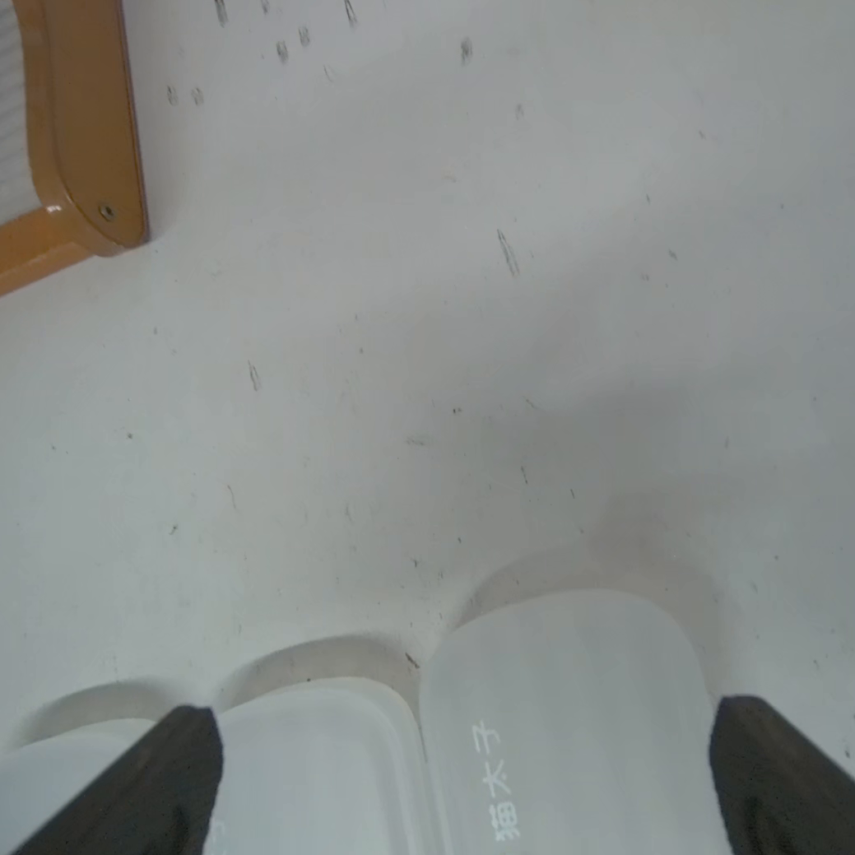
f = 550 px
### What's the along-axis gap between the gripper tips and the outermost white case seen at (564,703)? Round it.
4 cm

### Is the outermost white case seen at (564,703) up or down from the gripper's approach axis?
down

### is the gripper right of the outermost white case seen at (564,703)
no

